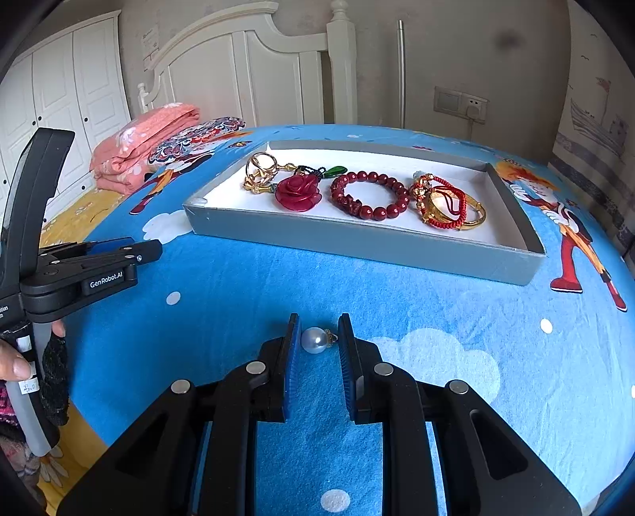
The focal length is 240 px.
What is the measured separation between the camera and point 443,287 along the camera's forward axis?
0.489 ft

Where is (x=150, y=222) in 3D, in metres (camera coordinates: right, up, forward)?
(-0.206, 0.048, 0.245)

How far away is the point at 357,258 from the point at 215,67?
1202mm

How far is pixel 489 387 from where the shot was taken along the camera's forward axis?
0.096 meters

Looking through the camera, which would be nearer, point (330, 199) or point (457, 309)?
point (457, 309)

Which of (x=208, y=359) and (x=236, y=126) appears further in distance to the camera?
(x=236, y=126)

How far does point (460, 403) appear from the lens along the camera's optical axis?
0.177 feet

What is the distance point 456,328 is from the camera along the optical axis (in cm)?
12.6

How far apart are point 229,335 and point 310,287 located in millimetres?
60

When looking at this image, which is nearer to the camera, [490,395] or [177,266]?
[490,395]

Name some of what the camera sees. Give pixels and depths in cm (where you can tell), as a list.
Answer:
- red bead bracelet [371, 195]
- pearl earring [316, 340]: 12.1 cm
- gray box [357, 242]: 16.0 cm
- blue bed cover [246, 302]: 15.3 cm

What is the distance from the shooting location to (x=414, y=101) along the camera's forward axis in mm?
636

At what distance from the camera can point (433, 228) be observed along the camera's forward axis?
0.624 ft

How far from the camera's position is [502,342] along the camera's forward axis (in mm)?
113

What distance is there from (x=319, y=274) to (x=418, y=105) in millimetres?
780

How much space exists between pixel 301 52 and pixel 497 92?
0.676 m

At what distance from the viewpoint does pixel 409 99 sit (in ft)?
2.098

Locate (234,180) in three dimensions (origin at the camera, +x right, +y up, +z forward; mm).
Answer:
(-96, 94, 256)
